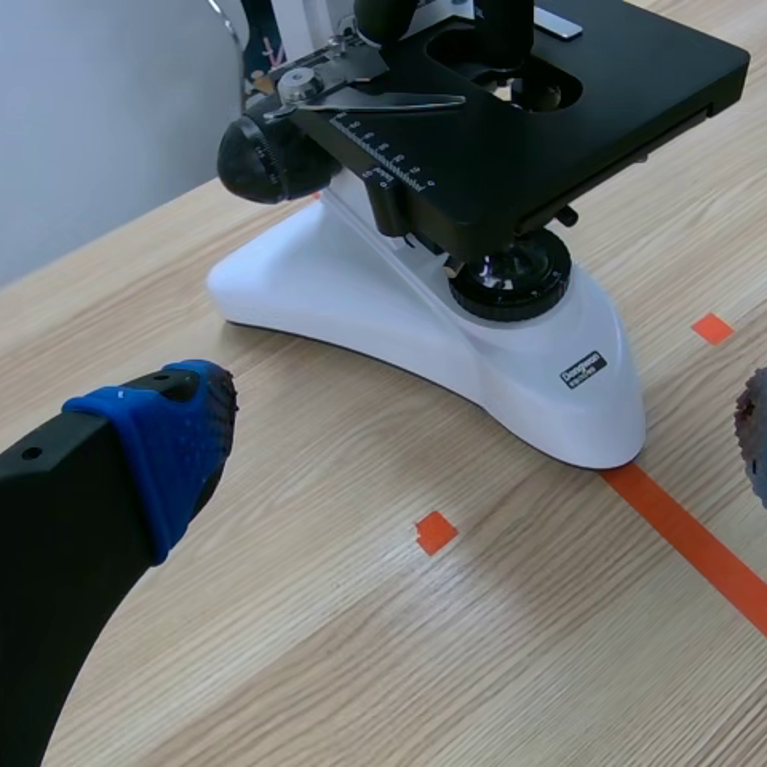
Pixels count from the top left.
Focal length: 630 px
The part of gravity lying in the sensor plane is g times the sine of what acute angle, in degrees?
38
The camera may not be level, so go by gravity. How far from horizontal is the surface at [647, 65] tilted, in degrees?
2
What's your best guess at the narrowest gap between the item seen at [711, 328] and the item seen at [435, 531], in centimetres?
19.4
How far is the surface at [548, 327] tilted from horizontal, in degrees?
36
